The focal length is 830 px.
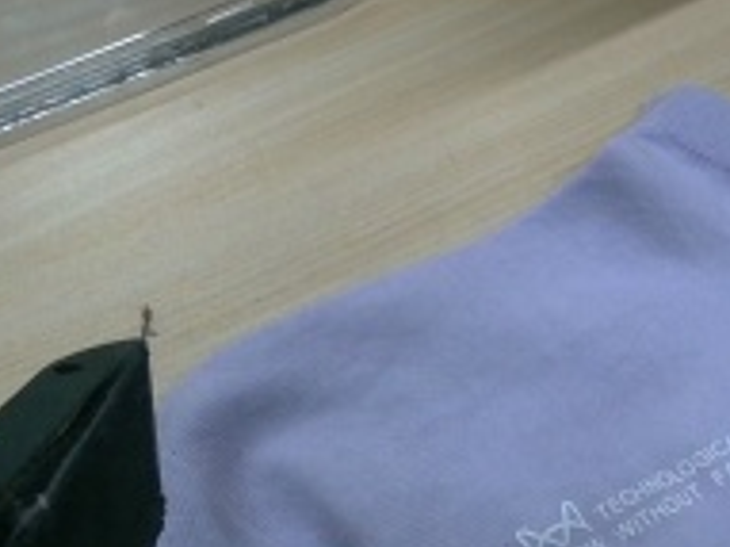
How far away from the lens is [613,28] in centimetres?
21.2

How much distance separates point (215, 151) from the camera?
192 millimetres

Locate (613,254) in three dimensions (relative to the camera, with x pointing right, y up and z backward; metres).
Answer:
(0.051, 0.004, -0.170)

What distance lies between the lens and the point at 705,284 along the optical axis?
0.163 m

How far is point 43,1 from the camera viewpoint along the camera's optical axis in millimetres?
226

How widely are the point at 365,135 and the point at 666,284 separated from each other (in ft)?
0.246

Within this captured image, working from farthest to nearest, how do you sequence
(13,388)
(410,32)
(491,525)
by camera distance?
(410,32)
(13,388)
(491,525)

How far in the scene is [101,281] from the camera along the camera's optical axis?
0.561 ft

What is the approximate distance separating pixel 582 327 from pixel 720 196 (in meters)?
0.046

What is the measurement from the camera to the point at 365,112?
0.198 meters

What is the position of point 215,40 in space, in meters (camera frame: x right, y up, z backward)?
(-0.037, 0.059, -0.215)

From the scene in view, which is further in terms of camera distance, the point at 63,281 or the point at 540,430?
the point at 63,281

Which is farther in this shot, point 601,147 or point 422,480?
point 601,147

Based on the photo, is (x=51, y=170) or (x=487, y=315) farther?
(x=51, y=170)

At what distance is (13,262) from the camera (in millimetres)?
175

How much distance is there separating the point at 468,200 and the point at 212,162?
5.8 centimetres

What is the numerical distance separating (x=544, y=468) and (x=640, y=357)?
1.18 inches

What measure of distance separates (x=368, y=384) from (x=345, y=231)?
37 mm

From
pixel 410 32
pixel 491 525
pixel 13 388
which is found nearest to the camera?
pixel 491 525

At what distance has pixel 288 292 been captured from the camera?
0.550ft

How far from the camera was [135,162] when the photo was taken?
19.1 cm

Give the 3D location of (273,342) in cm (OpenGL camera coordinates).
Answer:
(-1.7, -1.3, -15.8)

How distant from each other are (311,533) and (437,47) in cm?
12.6
